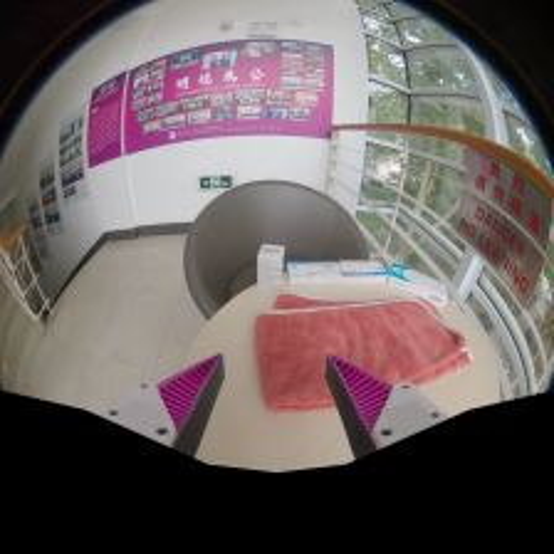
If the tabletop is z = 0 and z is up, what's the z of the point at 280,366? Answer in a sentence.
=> Measured up from the tabletop, the point at 280,366 is at 1.7 centimeters.
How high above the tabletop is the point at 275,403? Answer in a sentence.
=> Measured up from the tabletop, the point at 275,403 is at 1.6 centimeters.
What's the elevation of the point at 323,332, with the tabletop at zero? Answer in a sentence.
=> Relative to the tabletop, the height of the point at 323,332 is 1.8 centimeters.
